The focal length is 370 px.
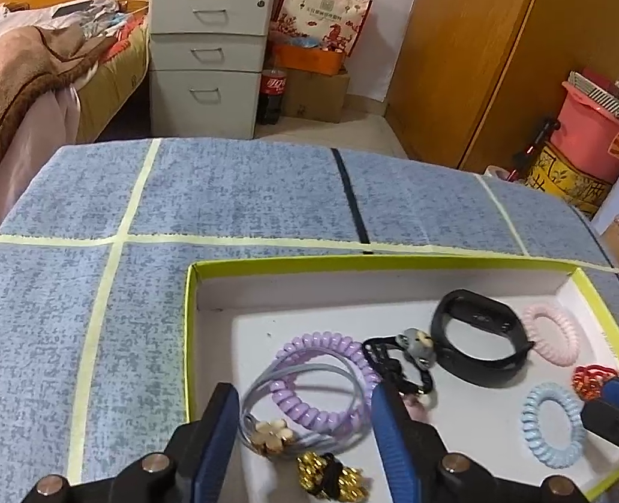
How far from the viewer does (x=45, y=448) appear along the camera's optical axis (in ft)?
0.365

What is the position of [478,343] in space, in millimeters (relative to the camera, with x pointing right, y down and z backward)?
(102, 52, -200)

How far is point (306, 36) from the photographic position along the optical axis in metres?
1.315

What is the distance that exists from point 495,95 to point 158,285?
3.384 ft

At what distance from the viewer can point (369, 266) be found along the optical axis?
0.191 m

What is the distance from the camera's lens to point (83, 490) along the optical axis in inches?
2.37

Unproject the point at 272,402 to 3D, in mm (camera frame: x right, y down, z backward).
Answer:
(-16, 66, -153)

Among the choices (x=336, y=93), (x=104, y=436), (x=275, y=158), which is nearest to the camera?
(x=104, y=436)

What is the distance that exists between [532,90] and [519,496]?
1.118m

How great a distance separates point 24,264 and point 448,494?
0.239m

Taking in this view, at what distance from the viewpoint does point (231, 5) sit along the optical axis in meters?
0.939

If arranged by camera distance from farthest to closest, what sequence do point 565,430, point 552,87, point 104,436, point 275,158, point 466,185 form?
point 552,87 → point 466,185 → point 275,158 → point 565,430 → point 104,436

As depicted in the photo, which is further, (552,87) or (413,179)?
(552,87)

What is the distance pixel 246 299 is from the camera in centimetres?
18.3

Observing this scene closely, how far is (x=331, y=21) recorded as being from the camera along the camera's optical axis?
4.188ft

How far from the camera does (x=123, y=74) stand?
0.884 meters

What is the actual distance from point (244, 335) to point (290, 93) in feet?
4.696

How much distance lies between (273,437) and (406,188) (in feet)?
0.760

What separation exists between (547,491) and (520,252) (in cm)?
26.2

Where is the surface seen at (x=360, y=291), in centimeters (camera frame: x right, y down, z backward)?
(2.7, 2.1, -19.8)

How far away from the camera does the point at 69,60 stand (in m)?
0.738

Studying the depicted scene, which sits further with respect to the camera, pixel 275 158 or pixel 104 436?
pixel 275 158

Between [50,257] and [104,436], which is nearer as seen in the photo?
[104,436]
